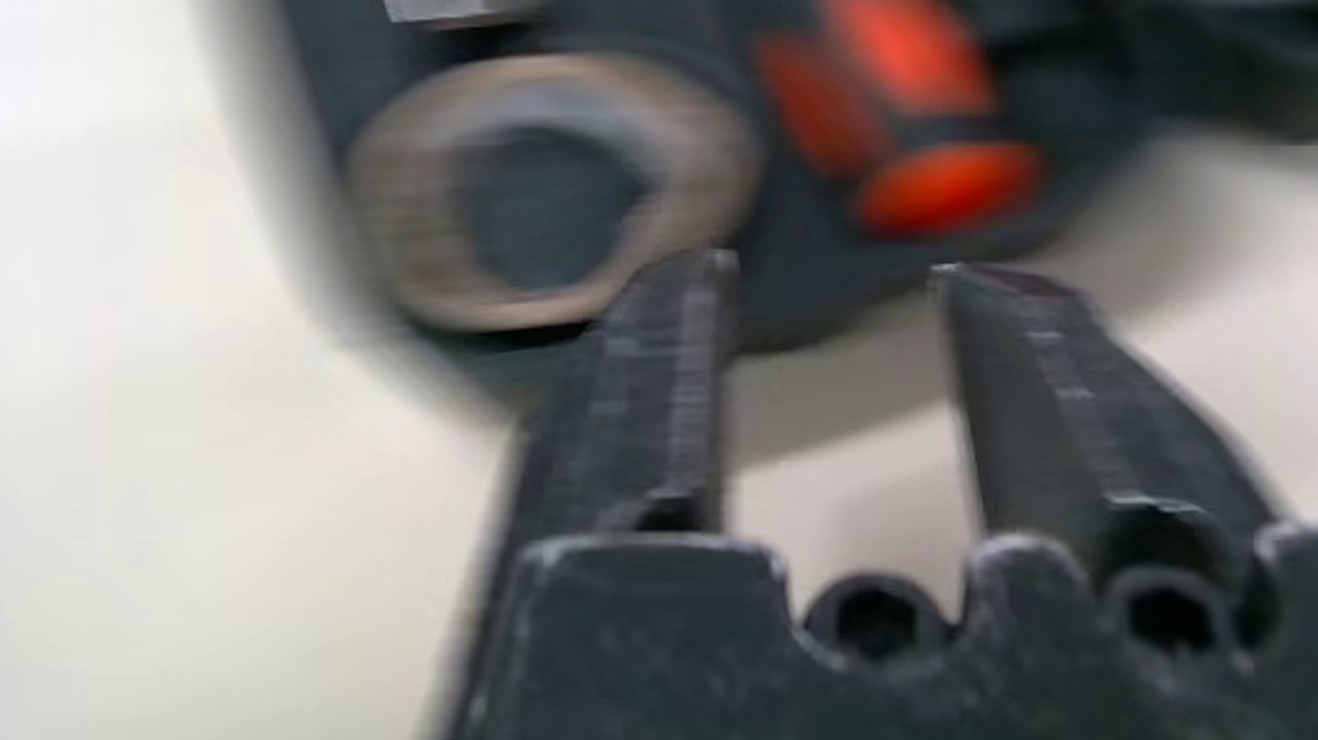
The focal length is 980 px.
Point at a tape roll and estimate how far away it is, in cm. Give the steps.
Location: (536, 201)
Edge pixels: (356, 206), (759, 173)
Size in pixels = √((759 - 356)² + (206 - 173)²) = 404 px
Actual size ≈ 6.3 cm
Depth = focal length · actual size / size in pixels = 980 · 6.3 / 404 = 15.3 cm
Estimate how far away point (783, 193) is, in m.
0.154
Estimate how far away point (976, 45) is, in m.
0.177
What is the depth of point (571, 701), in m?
0.053
